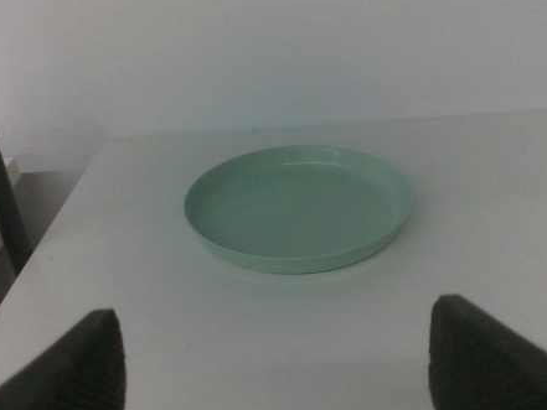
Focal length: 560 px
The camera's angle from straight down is 60°.
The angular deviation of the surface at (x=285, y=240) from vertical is 90°.
